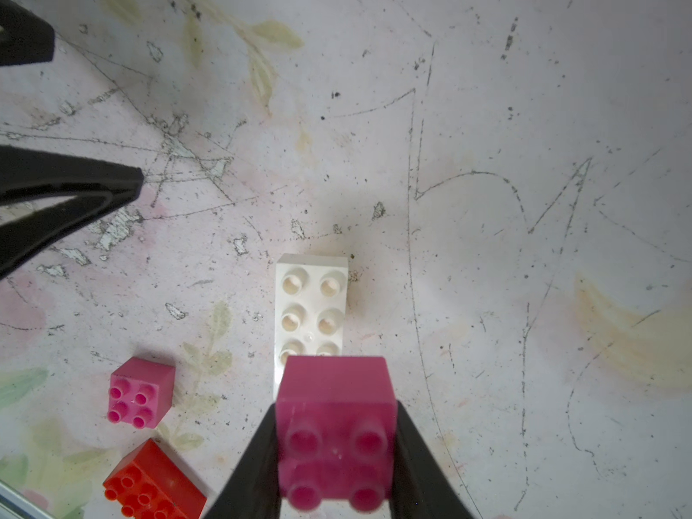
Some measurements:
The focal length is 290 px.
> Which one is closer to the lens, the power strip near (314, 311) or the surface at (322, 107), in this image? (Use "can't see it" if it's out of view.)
can't see it
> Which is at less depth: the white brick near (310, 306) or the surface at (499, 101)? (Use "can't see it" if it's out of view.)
The white brick near (310, 306)
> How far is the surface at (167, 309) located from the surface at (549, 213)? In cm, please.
24.7 centimeters
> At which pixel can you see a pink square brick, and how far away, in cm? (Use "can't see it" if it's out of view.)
(335, 426), 7.7 centimeters
